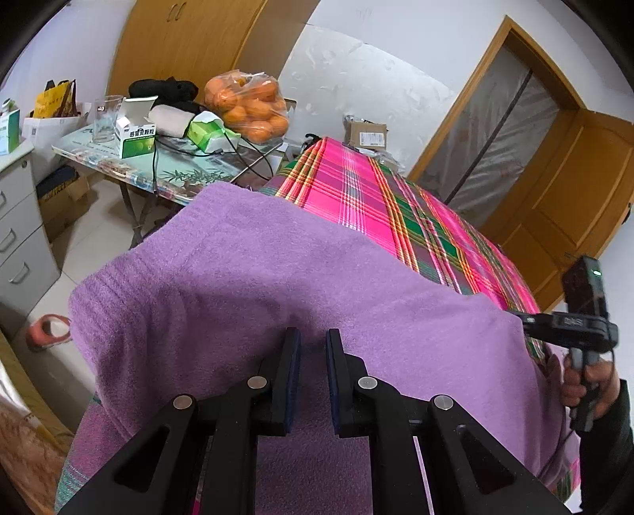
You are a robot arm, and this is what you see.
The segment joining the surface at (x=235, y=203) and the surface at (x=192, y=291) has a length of 2.7 in.
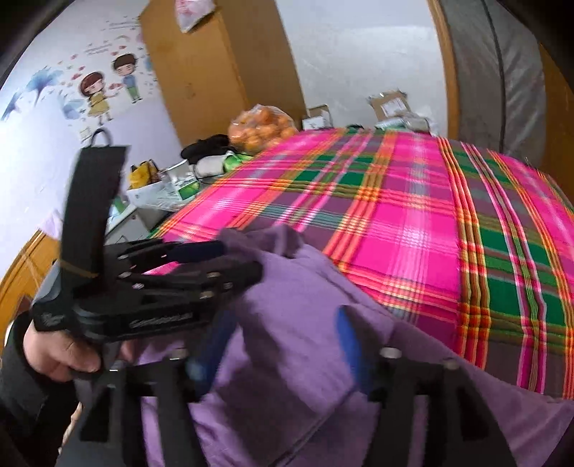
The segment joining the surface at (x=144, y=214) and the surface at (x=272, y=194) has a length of 42.3 in.
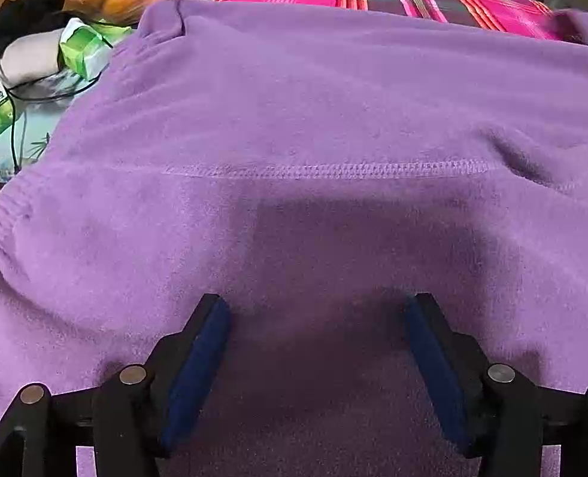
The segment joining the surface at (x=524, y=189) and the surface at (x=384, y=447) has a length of 4.2 in.
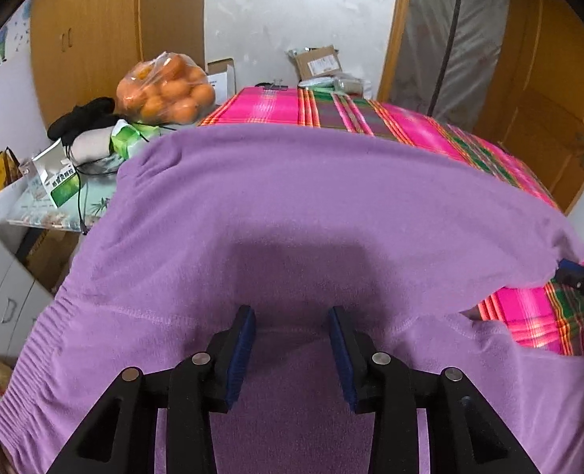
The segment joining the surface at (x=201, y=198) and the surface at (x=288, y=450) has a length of 6.7 in.
